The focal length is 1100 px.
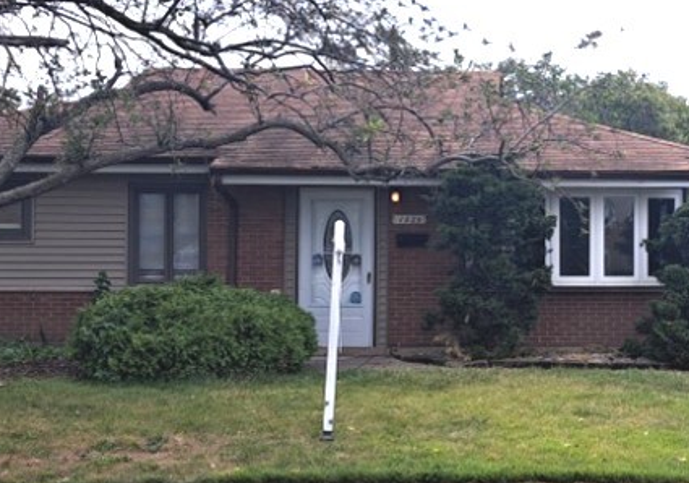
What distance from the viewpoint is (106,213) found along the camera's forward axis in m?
15.7

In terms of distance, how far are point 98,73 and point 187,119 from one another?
4.53m

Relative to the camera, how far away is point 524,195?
44.2ft

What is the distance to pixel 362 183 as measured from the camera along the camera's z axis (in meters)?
14.7

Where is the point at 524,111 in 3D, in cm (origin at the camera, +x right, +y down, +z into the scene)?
(212, -154, 1292)

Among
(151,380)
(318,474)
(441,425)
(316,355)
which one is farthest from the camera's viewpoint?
(316,355)

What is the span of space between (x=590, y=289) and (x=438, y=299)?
243cm

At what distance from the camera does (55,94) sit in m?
11.9

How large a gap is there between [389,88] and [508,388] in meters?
3.42

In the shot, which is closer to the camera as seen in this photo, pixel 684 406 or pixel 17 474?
pixel 17 474

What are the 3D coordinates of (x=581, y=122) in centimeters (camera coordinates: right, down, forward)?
(299, -151, 1382)

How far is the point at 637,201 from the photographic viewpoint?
14.9 meters

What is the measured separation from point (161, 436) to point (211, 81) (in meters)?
7.43

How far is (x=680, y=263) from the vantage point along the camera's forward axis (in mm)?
13347

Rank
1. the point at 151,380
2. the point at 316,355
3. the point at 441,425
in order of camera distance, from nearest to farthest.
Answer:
the point at 441,425 → the point at 151,380 → the point at 316,355

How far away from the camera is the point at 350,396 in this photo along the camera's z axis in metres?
10.7

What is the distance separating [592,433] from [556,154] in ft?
21.4

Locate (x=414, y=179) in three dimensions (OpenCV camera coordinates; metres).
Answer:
(0.90, -0.81, 14.23)

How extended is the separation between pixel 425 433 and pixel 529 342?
6.23 metres

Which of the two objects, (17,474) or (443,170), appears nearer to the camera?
(17,474)

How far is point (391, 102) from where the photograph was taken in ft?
40.5

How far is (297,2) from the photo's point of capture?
35.5ft

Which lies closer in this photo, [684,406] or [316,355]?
[684,406]
